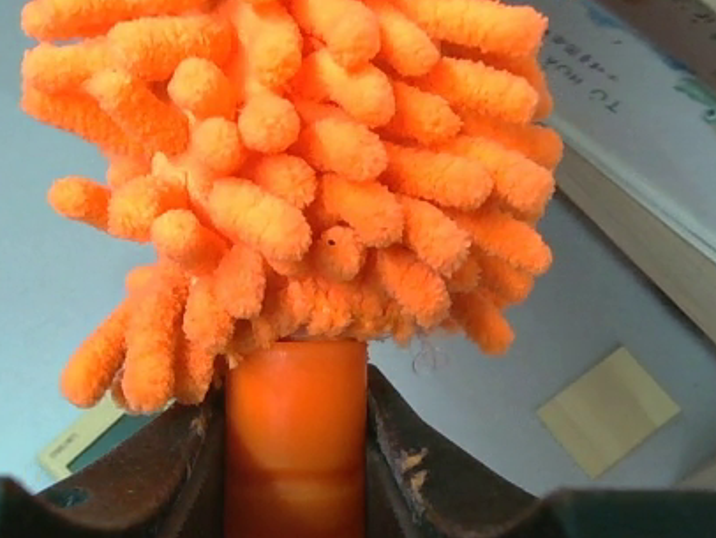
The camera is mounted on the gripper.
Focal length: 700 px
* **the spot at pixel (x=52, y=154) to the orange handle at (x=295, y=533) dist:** 47.1 cm
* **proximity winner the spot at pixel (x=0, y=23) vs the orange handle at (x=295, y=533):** the orange handle at (x=295, y=533)
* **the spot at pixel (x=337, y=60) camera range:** 9.3 cm
